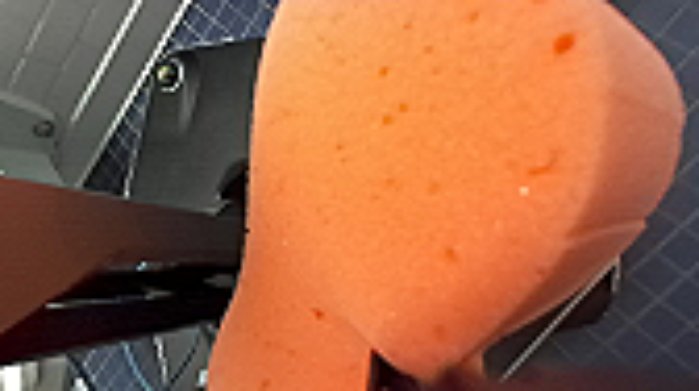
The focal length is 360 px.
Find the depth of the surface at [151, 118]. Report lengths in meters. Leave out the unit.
0.590

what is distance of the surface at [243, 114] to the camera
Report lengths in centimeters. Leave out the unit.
52.2

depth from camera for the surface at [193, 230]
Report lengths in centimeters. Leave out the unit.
20.7

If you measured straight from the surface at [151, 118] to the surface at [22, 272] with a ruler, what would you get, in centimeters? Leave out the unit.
51.5

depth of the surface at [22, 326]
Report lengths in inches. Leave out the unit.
5.8

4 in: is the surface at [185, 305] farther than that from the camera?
yes

